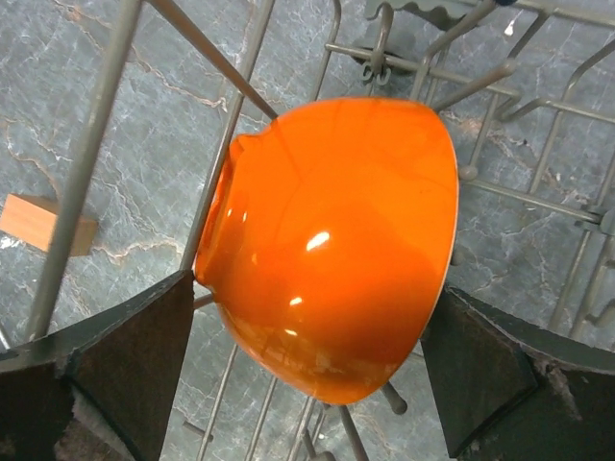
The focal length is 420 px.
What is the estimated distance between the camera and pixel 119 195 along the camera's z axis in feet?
0.894

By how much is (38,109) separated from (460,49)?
27.6 cm

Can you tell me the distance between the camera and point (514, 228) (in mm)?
227

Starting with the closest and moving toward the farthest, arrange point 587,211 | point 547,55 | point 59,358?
point 59,358 < point 587,211 < point 547,55

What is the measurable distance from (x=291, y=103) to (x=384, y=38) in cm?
7.7

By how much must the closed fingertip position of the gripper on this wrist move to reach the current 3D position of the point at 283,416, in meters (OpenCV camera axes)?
(-0.013, 0.096, 0.103)

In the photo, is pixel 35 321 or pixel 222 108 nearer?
pixel 35 321

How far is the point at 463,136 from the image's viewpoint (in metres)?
0.232

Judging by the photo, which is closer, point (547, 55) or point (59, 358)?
point (59, 358)

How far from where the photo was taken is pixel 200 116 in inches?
10.29

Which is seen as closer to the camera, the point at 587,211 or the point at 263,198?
the point at 263,198

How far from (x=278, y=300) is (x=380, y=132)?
0.059 m

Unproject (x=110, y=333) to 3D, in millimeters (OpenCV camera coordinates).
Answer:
(-42, 22, 88)

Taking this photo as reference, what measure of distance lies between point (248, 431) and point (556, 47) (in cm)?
28.4

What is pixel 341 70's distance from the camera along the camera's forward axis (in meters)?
0.245

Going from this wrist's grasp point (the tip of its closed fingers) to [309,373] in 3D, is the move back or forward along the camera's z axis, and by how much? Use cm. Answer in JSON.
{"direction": "back", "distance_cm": 2.7}

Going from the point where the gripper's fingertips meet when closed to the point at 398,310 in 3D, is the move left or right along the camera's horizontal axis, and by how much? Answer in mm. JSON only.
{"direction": "right", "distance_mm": 26}

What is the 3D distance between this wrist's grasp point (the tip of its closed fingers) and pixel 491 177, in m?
0.139

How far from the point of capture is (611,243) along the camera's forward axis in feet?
0.591

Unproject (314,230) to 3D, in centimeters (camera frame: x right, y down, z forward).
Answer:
(0.2, 0.0, 11.6)

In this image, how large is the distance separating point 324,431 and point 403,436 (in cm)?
4.6

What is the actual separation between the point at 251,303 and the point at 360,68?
0.570ft

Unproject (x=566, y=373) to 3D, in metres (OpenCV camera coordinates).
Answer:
(0.040, 0.022, 0.063)

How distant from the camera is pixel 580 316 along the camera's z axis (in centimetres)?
20.8

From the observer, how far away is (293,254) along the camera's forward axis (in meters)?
0.116

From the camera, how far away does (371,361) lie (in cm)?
11.6

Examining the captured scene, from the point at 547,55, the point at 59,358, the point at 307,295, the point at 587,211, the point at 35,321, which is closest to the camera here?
the point at 59,358
